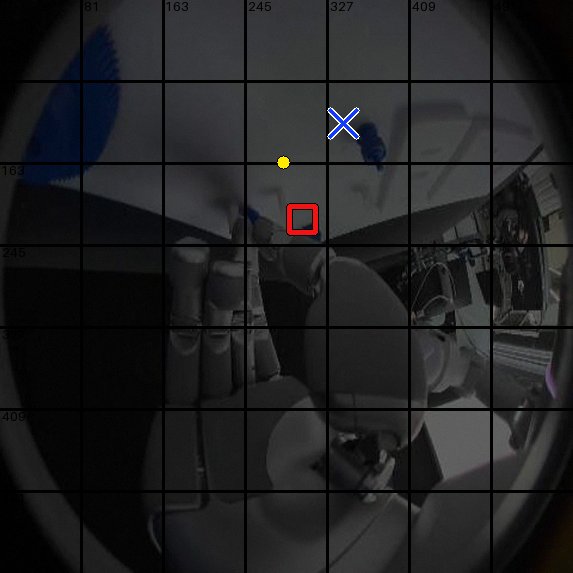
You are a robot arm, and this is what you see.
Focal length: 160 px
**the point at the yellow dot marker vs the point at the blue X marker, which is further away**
point at the yellow dot marker

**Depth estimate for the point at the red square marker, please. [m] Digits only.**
0.174

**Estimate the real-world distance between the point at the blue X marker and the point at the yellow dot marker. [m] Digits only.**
0.042

